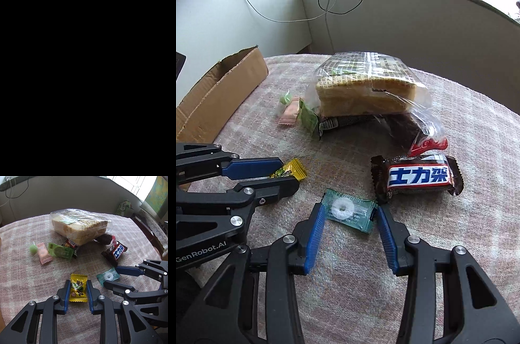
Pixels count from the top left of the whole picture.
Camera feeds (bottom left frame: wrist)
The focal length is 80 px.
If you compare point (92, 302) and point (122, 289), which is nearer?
point (92, 302)

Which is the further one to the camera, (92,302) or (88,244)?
(88,244)

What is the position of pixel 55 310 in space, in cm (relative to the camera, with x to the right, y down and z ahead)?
(-2.7, 5.0, 6.2)

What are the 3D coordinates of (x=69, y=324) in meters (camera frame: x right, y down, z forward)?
(-0.019, 0.096, 0.088)

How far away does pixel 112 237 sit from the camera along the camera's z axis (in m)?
0.162

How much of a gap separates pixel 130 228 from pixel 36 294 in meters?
0.395

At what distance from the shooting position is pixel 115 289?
0.349ft

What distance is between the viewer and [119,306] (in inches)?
2.58

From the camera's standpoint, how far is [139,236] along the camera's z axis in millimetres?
284

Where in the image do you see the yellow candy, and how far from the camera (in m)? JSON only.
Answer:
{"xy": [78, 288], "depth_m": 0.115}

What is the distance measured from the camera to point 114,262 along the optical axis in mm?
154

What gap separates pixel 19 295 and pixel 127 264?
235 mm

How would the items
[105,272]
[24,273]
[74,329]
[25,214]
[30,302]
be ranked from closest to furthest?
[30,302] → [74,329] → [24,273] → [105,272] → [25,214]

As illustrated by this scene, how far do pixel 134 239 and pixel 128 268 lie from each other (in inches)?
7.47

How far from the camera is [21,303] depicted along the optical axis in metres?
0.082

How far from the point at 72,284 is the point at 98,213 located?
0.905 ft

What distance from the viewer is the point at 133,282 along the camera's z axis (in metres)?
0.155

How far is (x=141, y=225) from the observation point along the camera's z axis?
0.618 m
